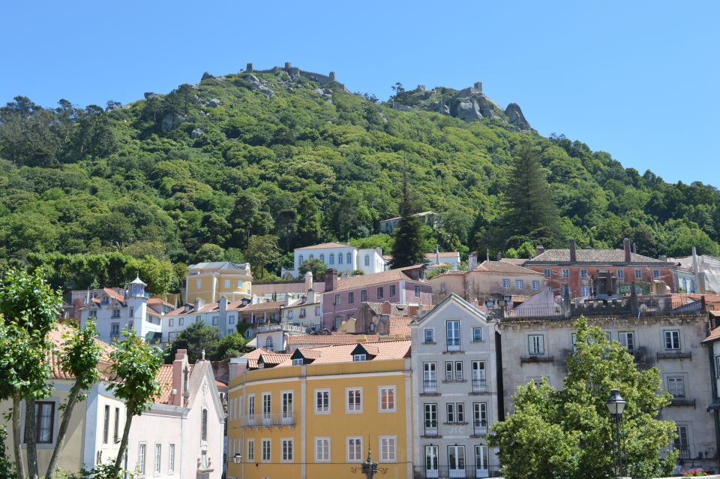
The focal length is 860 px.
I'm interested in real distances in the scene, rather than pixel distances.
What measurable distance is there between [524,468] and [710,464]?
1457 centimetres

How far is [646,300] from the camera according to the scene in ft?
159

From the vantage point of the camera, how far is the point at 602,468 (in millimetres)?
31875

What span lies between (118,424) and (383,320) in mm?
41675

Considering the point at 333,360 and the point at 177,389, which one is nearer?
the point at 177,389

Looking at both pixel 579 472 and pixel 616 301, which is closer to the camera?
pixel 579 472

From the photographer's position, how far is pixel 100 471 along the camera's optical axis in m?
24.4

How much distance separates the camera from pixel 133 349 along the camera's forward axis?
2389cm

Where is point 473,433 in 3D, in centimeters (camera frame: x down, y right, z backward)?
(1076, 630, -4762)

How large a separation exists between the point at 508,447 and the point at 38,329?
20.2 m

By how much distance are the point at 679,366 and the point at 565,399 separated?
544 inches

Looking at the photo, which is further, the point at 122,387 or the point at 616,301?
the point at 616,301

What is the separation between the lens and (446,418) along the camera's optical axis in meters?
48.0

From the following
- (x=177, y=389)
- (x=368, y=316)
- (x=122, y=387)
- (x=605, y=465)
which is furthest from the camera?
(x=368, y=316)

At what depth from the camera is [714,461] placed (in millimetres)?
43062

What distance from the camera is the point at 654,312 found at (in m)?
46.8

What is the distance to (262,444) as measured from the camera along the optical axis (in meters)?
52.4

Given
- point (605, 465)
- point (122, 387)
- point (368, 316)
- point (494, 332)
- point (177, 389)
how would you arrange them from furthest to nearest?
point (368, 316), point (494, 332), point (177, 389), point (605, 465), point (122, 387)

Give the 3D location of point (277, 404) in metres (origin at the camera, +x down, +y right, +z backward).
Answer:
(9.97, -4.98, -52.00)

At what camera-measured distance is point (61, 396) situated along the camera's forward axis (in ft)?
94.1

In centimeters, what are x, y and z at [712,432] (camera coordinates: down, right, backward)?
(985, 1806, -4394)

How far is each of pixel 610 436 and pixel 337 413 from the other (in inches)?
824

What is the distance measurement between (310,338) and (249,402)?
1294cm
